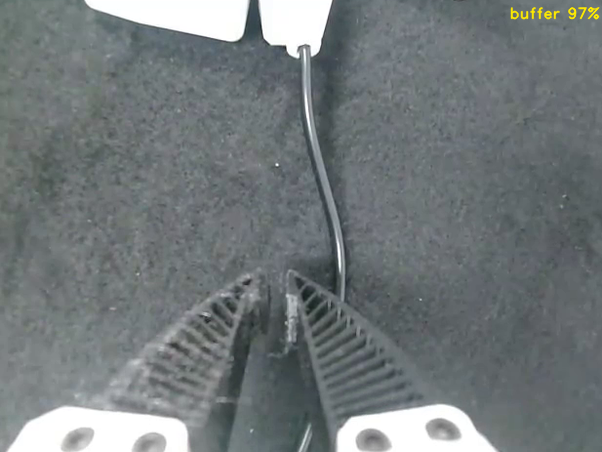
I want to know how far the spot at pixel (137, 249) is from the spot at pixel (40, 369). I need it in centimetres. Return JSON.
{"answer_cm": 4.7}

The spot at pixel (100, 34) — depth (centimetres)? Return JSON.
{"answer_cm": 14.9}

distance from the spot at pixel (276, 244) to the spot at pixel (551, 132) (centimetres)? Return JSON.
{"answer_cm": 10.5}

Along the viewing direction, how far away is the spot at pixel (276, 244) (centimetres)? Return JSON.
{"answer_cm": 14.8}

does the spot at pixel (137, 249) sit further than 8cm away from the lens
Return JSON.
{"answer": true}

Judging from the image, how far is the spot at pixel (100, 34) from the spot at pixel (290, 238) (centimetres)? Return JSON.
{"answer_cm": 9.4}

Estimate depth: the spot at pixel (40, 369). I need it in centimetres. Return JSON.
{"answer_cm": 14.0}

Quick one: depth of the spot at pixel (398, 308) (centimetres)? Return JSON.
{"answer_cm": 14.9}

